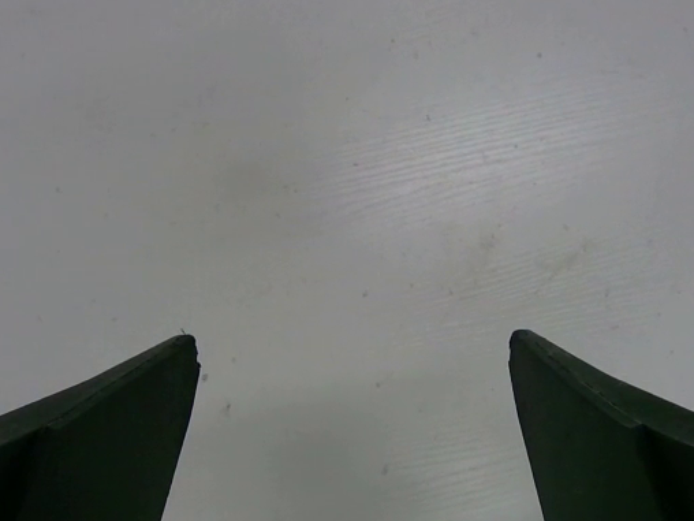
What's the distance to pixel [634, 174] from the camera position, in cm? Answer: 35.9 centimetres.
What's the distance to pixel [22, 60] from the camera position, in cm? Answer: 40.3 centimetres.
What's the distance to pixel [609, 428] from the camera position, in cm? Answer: 8.3 centimetres.
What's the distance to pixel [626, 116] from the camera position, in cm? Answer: 36.1 centimetres.
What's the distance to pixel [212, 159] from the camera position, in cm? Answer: 38.8 centimetres.
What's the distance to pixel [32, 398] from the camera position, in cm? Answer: 39.8 centimetres.
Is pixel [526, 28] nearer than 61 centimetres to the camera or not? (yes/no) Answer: Yes.
